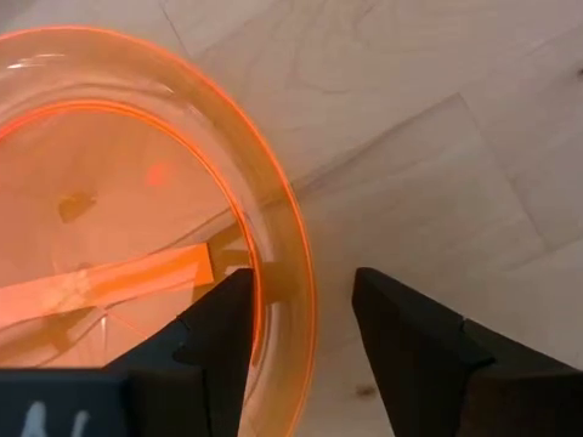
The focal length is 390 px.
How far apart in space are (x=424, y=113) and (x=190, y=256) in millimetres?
79

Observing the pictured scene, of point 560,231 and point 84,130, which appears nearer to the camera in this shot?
point 560,231

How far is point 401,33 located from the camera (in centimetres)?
10.9

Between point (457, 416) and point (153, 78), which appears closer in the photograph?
point (457, 416)

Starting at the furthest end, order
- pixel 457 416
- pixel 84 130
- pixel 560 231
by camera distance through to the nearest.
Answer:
pixel 84 130 → pixel 560 231 → pixel 457 416

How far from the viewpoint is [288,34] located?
0.373 feet

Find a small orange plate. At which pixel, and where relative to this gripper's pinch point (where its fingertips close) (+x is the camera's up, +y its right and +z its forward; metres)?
[83,243], offset (0.012, -0.071, 0.015)

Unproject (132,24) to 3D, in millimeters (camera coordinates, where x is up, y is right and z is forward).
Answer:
(61, -50, 121)

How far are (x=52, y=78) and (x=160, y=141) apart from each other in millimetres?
45

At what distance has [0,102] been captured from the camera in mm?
129

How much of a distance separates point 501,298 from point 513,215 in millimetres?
22

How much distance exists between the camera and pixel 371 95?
110 millimetres

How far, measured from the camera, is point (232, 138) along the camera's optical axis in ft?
0.385

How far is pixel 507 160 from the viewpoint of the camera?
10.5cm

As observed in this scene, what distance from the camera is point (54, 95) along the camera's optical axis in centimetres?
12.6

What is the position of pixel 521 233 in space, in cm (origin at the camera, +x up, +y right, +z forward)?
(-0.4, 5.9, 10.5)

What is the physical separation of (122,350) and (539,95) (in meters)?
0.140

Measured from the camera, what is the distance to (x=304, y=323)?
0.114 meters
